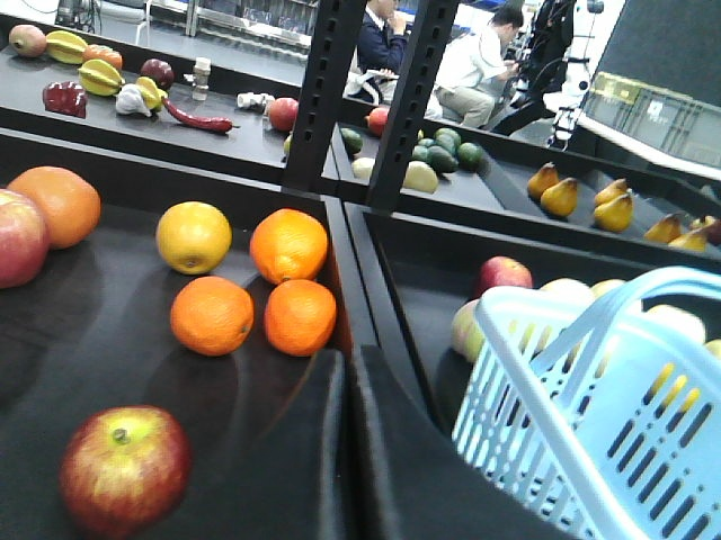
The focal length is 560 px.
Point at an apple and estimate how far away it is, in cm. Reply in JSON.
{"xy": [125, 466], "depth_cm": 31.4}
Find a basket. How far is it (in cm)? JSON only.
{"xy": [530, 339], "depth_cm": 49.3}
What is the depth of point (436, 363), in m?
0.627
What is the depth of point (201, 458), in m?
0.423
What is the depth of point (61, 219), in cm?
59.3
